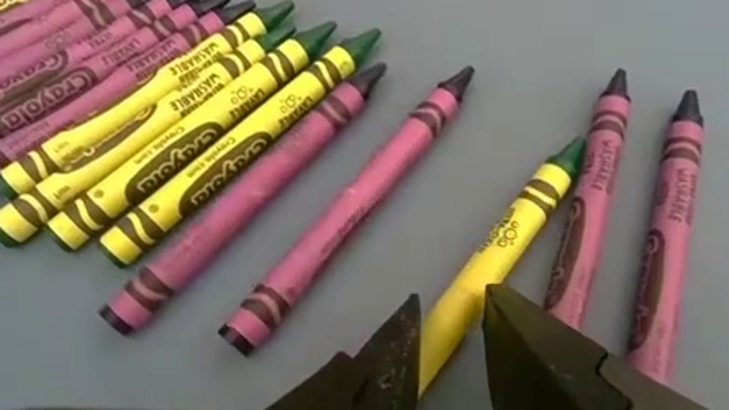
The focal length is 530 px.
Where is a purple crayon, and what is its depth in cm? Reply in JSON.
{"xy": [172, 271], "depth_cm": 11.7}
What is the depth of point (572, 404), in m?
0.061
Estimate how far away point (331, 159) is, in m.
0.134
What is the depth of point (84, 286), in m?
0.121
